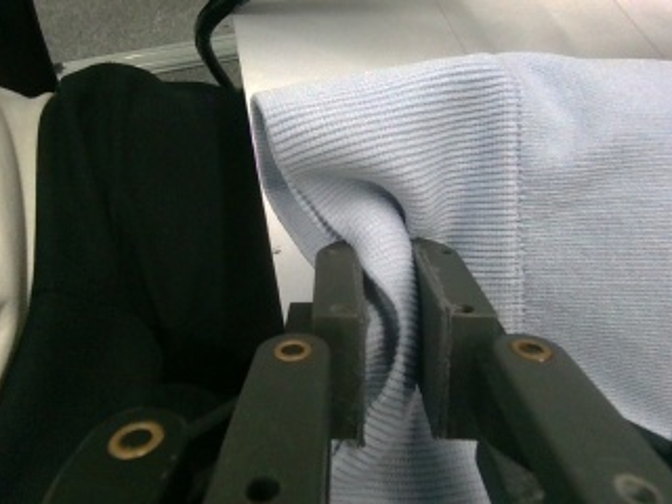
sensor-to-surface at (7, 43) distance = 361 mm
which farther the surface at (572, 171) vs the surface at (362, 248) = the surface at (572, 171)
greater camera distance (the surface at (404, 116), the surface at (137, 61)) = the surface at (137, 61)
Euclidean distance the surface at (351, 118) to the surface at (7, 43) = 399 mm
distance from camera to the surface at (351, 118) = 95 mm
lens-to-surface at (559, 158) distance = 121 mm
